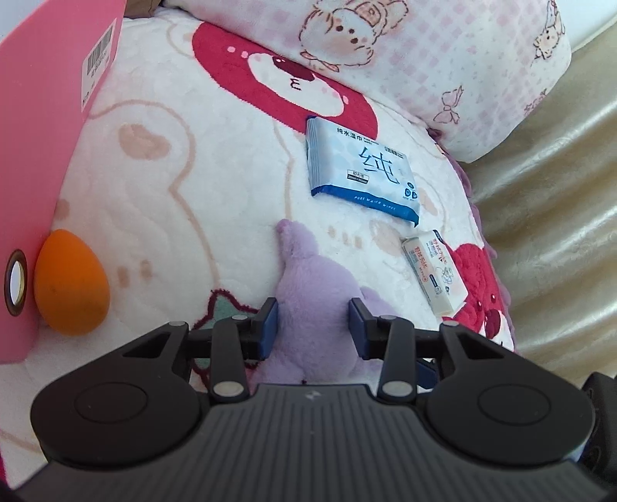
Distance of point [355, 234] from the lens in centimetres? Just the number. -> 22.6
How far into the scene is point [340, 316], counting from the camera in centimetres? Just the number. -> 13.6
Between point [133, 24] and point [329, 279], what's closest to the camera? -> point [329, 279]
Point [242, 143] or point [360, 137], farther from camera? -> point [360, 137]
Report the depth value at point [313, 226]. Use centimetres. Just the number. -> 20.4
